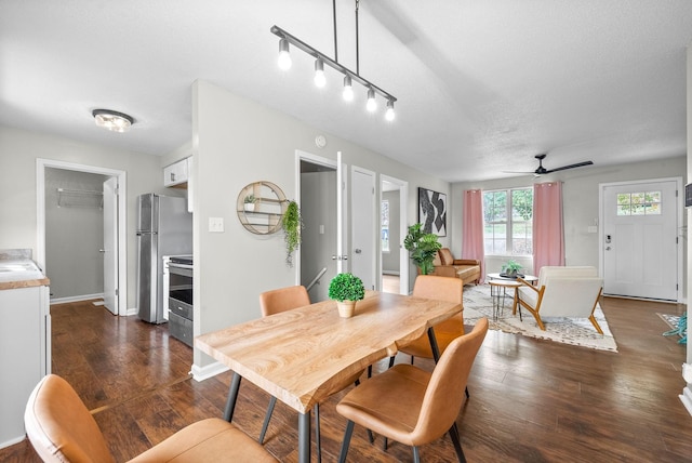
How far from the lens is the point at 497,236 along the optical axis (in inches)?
260

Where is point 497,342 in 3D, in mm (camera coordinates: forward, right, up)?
(3090, 1570, -1146)

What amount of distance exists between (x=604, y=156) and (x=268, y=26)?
17.5 feet

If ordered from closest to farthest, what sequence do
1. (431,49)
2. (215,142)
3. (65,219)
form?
(431,49)
(215,142)
(65,219)

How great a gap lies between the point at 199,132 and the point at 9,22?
3.52 feet

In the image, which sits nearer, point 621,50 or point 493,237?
point 621,50

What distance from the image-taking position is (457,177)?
652cm

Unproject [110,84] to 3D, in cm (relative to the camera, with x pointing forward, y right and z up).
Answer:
(239, -188, 117)

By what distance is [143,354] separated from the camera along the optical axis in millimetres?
2842

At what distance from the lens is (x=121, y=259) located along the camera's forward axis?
162 inches

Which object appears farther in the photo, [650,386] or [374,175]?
[374,175]

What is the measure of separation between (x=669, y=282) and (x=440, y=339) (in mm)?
5359

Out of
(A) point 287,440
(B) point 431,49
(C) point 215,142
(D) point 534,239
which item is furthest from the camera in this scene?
(D) point 534,239

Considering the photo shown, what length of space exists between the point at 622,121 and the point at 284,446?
14.4 ft

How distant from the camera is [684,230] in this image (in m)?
4.50

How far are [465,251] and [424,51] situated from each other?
5672 mm

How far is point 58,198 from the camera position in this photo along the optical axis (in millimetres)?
4871

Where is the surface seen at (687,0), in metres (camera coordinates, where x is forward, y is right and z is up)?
(1.56, 1.78, 1.21)

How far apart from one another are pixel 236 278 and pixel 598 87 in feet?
11.3

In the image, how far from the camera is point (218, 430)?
1.03 m

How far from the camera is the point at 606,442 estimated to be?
1619mm

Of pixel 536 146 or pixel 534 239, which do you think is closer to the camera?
pixel 536 146

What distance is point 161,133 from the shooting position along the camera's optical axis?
354 cm
